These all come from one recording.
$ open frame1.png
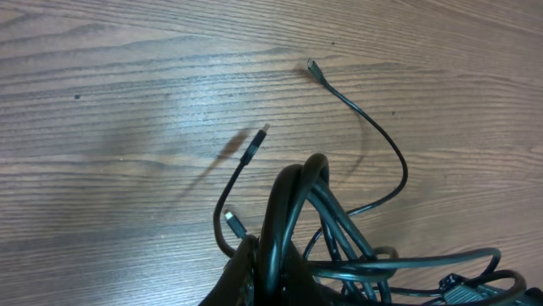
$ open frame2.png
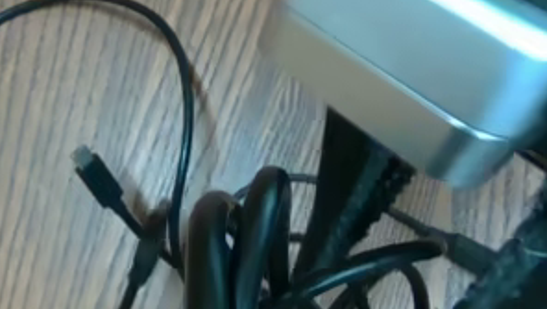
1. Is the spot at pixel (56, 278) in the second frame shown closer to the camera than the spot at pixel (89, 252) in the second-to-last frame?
no
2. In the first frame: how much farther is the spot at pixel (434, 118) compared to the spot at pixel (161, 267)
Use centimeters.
13 centimeters
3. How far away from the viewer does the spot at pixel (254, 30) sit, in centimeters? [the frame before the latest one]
30 centimeters
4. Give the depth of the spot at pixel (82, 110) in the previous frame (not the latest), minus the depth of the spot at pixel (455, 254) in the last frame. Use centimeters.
-6 centimeters
